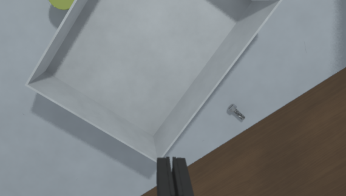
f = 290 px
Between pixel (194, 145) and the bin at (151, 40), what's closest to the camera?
the bin at (151, 40)
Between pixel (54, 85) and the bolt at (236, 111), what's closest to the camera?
pixel (54, 85)
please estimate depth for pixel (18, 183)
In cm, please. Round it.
50 centimetres
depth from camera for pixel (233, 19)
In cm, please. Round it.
47 centimetres
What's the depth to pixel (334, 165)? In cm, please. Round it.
137 centimetres
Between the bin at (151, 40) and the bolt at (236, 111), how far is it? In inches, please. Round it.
7 inches
